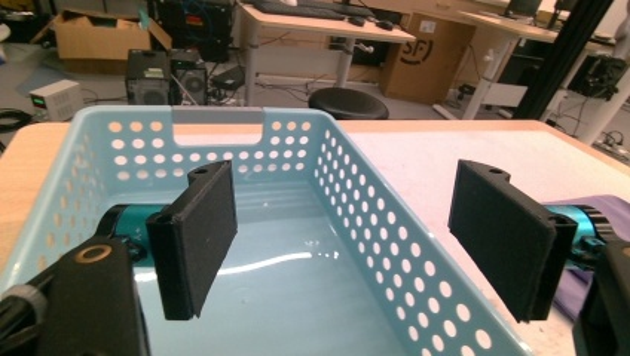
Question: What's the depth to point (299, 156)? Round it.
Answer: 34cm.

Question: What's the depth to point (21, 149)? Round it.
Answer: 35cm.

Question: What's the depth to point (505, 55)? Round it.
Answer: 220cm.

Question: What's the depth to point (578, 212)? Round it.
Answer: 8cm.

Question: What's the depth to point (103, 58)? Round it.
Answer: 201cm.

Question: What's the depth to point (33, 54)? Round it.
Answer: 214cm.

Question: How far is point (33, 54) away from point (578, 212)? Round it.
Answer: 296cm.

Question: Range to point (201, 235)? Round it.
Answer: 8cm.

